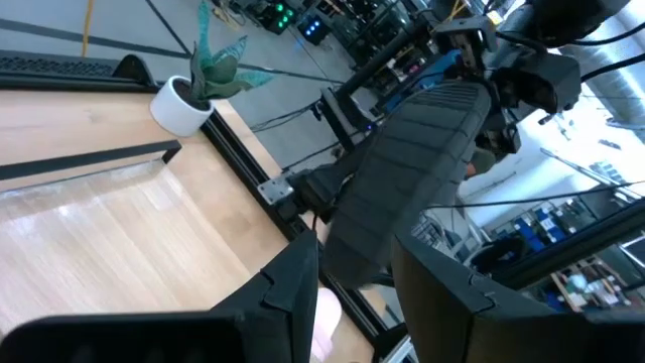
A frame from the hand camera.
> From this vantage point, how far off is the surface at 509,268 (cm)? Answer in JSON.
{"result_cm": 61.5}
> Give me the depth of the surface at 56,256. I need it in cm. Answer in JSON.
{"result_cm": 24.0}
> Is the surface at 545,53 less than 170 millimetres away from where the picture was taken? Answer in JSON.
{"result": false}
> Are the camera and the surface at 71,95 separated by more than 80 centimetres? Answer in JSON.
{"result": false}
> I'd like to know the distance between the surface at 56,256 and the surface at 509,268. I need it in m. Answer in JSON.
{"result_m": 0.674}
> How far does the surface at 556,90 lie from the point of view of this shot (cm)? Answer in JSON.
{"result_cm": 31.0}
